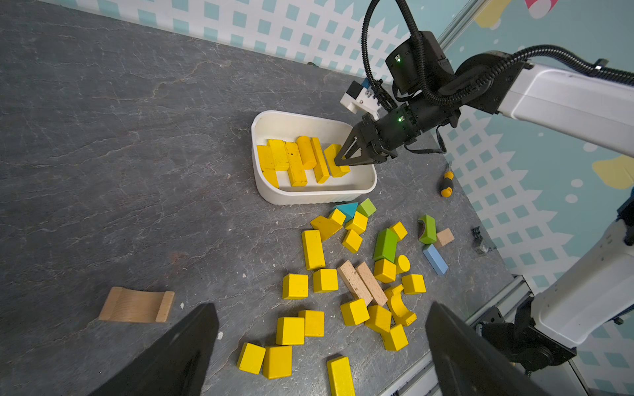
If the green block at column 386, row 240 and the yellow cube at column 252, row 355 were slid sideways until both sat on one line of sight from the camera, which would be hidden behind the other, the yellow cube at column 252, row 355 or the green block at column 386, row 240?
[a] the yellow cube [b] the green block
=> [b] the green block
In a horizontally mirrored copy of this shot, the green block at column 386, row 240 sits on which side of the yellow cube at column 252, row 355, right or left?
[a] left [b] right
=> [a] left
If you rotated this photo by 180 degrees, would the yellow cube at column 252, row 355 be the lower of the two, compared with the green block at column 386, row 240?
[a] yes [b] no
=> [b] no
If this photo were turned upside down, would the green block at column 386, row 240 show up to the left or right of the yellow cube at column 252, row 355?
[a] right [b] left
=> [b] left
